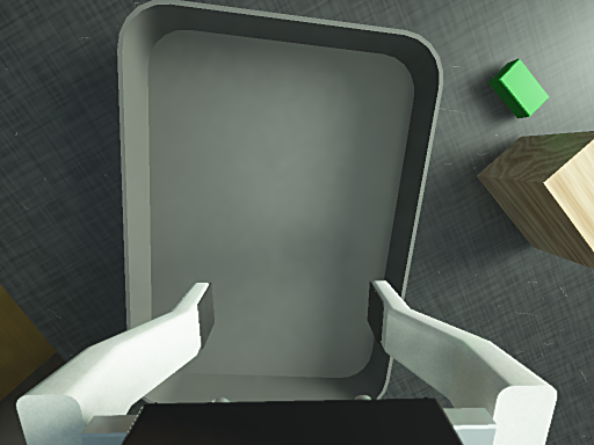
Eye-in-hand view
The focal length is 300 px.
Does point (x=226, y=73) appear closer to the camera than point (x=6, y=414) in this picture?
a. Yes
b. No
a. Yes

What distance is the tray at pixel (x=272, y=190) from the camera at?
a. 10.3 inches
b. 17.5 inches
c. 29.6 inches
a. 10.3 inches

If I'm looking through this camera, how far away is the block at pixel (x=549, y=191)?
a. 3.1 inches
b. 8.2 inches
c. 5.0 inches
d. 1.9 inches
b. 8.2 inches

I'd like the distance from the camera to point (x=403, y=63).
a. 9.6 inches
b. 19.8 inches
a. 9.6 inches

